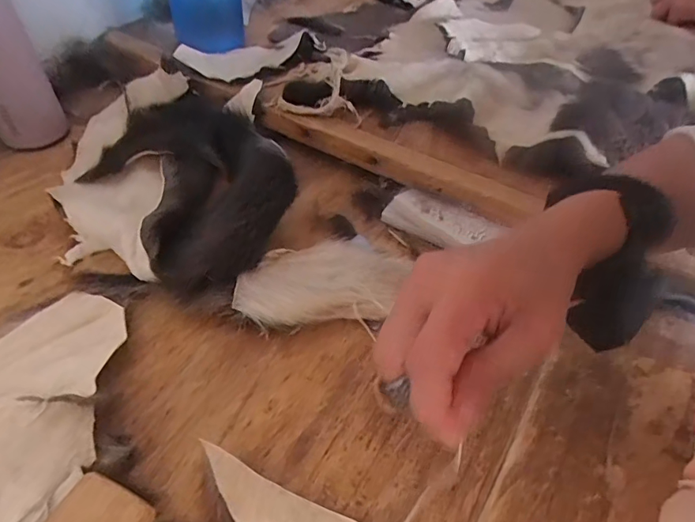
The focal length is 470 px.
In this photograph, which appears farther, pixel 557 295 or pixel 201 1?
pixel 201 1

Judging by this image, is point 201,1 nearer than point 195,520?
No

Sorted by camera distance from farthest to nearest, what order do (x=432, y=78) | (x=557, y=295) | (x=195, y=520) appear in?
(x=432, y=78), (x=195, y=520), (x=557, y=295)

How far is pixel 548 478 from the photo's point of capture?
29.6 cm

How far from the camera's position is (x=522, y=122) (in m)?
0.48

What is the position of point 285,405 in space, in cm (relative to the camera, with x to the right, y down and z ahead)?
(-4.2, 9.7, 31.4)

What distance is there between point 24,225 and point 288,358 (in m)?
0.28

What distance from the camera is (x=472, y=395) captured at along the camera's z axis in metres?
0.19

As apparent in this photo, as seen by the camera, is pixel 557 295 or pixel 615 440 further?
pixel 615 440

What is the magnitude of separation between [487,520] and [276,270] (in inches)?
8.68

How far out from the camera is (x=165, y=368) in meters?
0.33

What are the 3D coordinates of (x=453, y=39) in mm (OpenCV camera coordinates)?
(126, -262, 555)

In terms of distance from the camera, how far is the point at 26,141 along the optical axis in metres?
0.49

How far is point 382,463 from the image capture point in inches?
11.57

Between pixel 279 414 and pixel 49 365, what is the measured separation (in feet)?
0.52

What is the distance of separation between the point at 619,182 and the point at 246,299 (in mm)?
253

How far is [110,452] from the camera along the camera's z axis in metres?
0.28

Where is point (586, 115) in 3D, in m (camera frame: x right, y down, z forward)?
(0.215, -0.131, 0.420)

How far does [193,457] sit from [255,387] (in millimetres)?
57

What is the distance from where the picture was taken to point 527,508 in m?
0.28

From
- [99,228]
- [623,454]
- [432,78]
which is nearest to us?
[623,454]

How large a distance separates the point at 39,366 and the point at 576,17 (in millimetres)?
819

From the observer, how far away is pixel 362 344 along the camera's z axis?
0.35m
